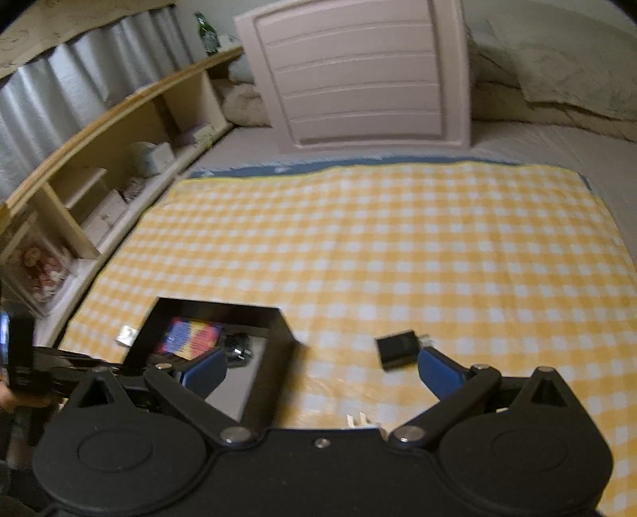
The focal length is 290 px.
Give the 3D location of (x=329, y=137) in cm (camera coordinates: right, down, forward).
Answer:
(0.9, -36.7, 72.6)

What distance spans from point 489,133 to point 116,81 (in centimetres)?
132.9

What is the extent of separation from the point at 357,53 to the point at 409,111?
182 millimetres

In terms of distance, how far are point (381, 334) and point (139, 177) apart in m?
0.976

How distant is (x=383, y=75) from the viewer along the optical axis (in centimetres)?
54.4

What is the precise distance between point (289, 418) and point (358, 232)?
0.972 feet

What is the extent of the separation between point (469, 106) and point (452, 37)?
0.558 ft

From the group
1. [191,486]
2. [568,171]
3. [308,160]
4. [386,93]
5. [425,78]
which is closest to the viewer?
[191,486]

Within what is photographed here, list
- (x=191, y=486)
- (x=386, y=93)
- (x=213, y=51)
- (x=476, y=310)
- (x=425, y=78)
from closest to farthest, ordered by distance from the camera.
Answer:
(x=191, y=486) < (x=476, y=310) < (x=425, y=78) < (x=386, y=93) < (x=213, y=51)

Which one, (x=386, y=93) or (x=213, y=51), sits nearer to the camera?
(x=386, y=93)

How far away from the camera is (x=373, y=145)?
70.4 centimetres

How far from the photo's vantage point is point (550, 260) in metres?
0.329

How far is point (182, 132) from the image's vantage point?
1.007 m

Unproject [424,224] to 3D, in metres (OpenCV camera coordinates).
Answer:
(0.151, -0.079, 0.438)

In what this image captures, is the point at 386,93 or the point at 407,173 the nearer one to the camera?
the point at 407,173

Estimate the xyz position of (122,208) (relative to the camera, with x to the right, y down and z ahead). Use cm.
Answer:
(-59.3, -19.5, 70.1)

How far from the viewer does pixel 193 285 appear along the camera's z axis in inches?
18.39

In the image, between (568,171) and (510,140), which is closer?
(568,171)

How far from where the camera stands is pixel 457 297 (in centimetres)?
33.8

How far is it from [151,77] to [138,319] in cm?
110.7

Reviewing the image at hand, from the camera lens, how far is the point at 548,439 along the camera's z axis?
44 millimetres

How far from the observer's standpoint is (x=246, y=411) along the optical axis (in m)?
0.243

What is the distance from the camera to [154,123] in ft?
3.051
